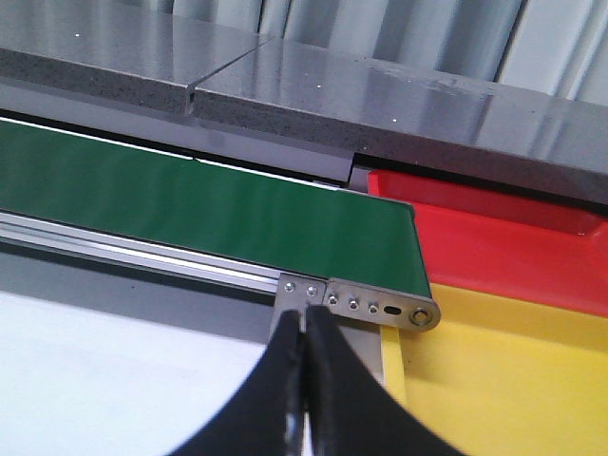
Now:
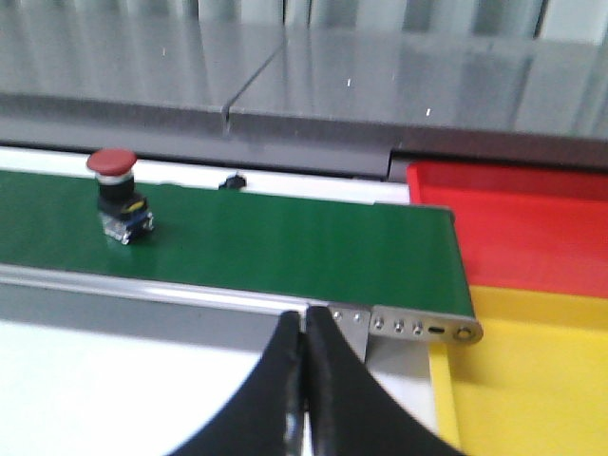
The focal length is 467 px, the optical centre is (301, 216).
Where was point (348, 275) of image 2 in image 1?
[304, 250]
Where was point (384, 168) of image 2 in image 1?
[345, 174]
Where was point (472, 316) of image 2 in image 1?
[430, 298]
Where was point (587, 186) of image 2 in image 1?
[538, 210]
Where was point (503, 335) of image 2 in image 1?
[454, 336]
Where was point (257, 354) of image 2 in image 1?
[196, 329]
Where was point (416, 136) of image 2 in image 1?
[381, 140]
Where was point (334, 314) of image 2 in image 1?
[287, 284]
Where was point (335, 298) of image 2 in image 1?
[289, 268]
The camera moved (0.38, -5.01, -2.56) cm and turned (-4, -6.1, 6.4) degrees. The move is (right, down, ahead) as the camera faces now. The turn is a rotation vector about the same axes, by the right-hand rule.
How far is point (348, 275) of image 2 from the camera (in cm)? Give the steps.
In image 1: (304, 250)
Lens distortion: small
Without the rotation = (304, 250) rotated by (4, 6.1, -6.4) degrees = (356, 214)
Shift in y = 214 - 275 = -61 px
Pixels from centre = 214 - 216 = -2 px
Depth = (focal length * move down - pixels from centre * move ahead) / shift = (467 * (-5.01) - (-2) * (-2.56)) / (-61) = (-2339.67 - 5.12) / (-61) = -2344.79 / (-61) = 38.4 cm
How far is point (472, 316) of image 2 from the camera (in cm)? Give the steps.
In image 1: (430, 298)
Lens distortion: small
Without the rotation = (430, 298) rotated by (4, 6.1, -6.4) degrees = (491, 249)
Shift in y = 249 - 316 = -67 px
Pixels from centre = 249 - 216 = 33 px
Depth = (focal length * move down - pixels from centre * move ahead) / shift = (467 * (-5.01) - 33 * (-2.56)) / (-67) = (-2339.67 - (-84.48)) / (-67) = -2255.19 / (-67) = 33.7 cm
